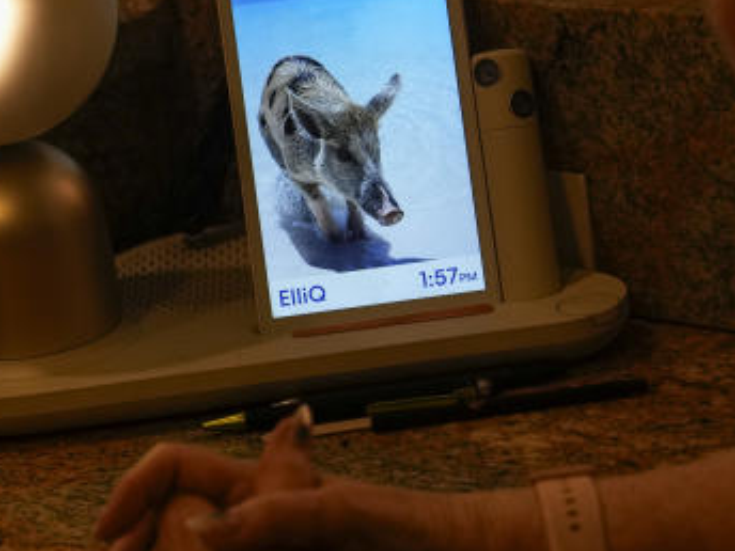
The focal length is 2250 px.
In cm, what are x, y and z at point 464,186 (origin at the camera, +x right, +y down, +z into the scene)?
(6, -6, 148)

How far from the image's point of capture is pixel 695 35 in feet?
4.81

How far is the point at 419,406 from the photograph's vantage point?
4.59 feet

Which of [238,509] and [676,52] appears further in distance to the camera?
[676,52]

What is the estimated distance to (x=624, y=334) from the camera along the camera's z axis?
60.2 inches

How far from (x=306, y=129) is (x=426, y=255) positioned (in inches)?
4.5

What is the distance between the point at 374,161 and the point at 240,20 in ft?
0.42

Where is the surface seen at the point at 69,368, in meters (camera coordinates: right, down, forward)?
(-0.19, 0.06, 1.45)

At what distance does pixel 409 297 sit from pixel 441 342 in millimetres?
46

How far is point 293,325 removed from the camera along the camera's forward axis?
1471 mm

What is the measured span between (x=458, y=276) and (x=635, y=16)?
21cm

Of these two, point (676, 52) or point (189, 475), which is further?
point (676, 52)

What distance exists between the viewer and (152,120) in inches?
67.8

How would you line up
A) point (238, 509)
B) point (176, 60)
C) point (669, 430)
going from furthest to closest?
point (176, 60)
point (669, 430)
point (238, 509)

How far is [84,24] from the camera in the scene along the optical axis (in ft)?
4.67

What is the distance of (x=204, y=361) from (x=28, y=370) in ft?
0.37

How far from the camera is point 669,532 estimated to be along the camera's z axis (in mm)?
1126

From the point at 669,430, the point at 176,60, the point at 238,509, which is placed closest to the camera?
the point at 238,509

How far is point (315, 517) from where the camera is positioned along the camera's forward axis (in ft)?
3.67

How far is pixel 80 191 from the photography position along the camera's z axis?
1.47 metres

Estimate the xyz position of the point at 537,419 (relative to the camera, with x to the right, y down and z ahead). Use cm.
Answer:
(11, 9, 140)

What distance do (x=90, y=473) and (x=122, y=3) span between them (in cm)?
44
